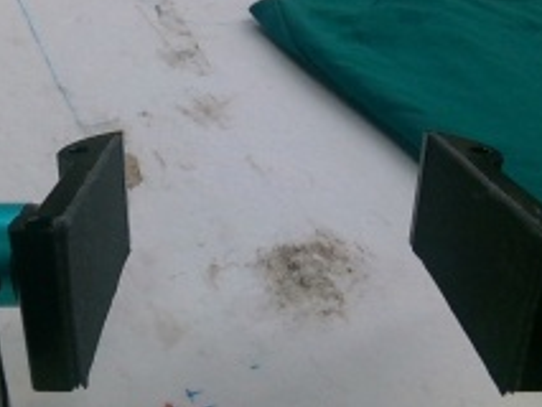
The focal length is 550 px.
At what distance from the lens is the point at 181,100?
0.663 feet

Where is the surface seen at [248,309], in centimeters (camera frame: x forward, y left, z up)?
(14.6, 0.6, -2.7)

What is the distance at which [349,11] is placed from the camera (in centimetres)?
25.8

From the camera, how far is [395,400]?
0.446 feet

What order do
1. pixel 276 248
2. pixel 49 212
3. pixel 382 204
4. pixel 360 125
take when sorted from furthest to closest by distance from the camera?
pixel 360 125, pixel 382 204, pixel 276 248, pixel 49 212

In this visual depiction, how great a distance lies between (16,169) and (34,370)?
107mm

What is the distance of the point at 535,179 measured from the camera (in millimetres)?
192

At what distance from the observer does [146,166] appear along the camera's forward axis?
175mm

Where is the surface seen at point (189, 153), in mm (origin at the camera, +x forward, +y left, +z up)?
(183, 28, 17)

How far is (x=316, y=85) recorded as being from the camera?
0.224 meters

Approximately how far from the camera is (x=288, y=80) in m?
0.224

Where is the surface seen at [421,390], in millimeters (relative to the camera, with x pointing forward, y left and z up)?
(139, -36, -45)

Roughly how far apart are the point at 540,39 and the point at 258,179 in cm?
17.6

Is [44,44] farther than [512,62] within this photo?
No

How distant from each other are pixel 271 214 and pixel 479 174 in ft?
0.288

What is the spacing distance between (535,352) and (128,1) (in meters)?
0.229

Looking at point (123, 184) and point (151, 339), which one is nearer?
point (123, 184)

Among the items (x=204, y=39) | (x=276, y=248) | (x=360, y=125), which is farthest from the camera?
(x=204, y=39)

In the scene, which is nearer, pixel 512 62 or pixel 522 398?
pixel 522 398

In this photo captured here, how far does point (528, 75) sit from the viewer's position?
0.240m

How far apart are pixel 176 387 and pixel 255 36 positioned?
0.541 ft

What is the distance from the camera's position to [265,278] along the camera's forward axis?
0.153 metres

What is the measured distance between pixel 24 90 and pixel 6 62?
2.0 cm
